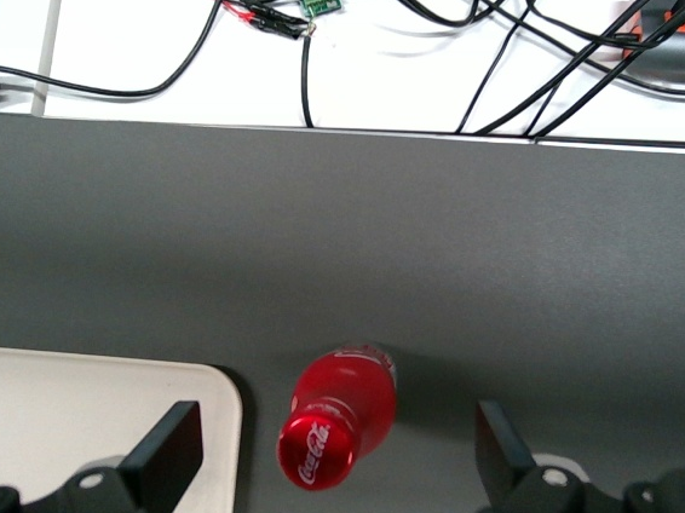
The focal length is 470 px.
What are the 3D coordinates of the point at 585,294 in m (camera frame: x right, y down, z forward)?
(0.174, 0.027, 0.326)

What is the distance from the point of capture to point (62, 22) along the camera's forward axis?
40.6cm

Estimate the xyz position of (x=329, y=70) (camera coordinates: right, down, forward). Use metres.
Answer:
(-0.010, -0.151, 0.376)

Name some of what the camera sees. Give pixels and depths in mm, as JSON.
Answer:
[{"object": "bottle", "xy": [335, 419], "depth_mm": 161}]

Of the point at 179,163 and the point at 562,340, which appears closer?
the point at 562,340

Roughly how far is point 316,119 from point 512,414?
0.871 feet

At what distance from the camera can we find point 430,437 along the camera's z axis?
1.068 ft

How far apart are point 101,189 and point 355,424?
0.305 metres

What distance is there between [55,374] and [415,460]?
27.5cm

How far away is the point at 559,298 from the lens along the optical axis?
0.328 metres

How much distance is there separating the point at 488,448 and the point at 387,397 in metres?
0.118

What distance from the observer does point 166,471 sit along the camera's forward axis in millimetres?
119

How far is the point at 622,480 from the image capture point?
30.9 centimetres

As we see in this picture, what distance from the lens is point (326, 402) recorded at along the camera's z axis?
0.560 feet

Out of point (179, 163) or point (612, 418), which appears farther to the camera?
point (179, 163)

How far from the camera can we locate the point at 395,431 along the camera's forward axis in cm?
32.8

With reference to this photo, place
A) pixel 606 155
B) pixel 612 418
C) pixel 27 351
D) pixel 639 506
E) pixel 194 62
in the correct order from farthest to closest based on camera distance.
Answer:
pixel 194 62, pixel 27 351, pixel 606 155, pixel 612 418, pixel 639 506

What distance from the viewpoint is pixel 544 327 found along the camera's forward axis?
0.326 m
